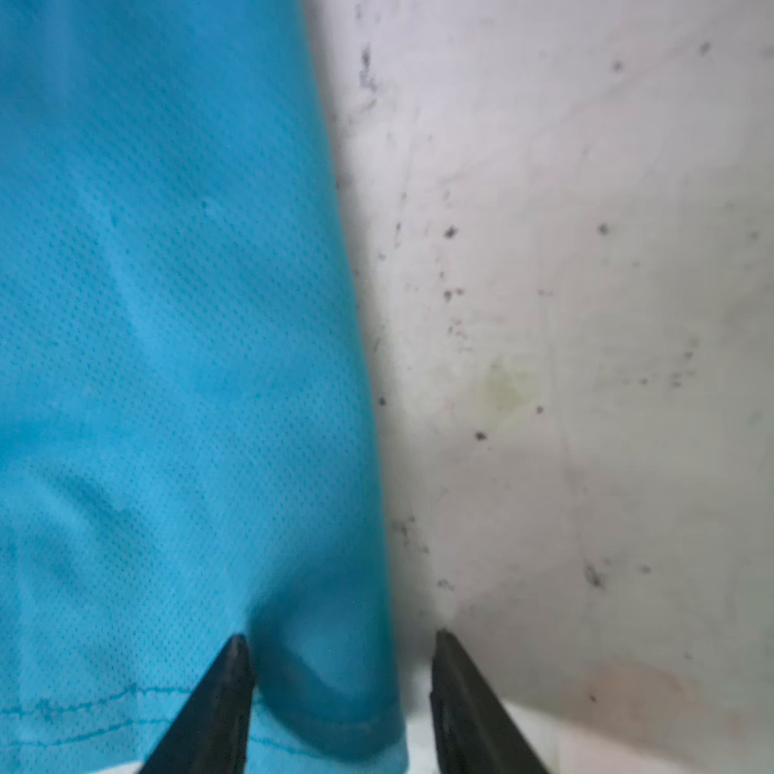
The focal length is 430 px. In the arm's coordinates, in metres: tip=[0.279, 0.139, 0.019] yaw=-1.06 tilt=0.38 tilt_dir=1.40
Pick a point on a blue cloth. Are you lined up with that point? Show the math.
Blue cloth: at (45, 297)
Spot straight below the gripper: (344, 652)
Gap right in the image ≈ -0.059 m
Gap up in the image ≈ 0.071 m
Image right, in the arm's axes = (cos(yaw), sin(yaw)) = (cos(-1.06), sin(-1.06)) = (0.489, -0.872)
Image up, in the arm's axes = (-sin(yaw), cos(yaw)) = (0.872, 0.489)
Move = gap right × image right + gap up × image up = -0.059 × (0.489, -0.872) + 0.071 × (0.872, 0.489) = (0.033, 0.086) m
Goal = tip + move = (0.279, 0.139) + (0.033, 0.086) = (0.312, 0.225) m
Distance to move = √(0.033² + 0.086²) = 0.092 m
Lined up (within 0.02 m)? 0.092 ≥ 0.02, so no
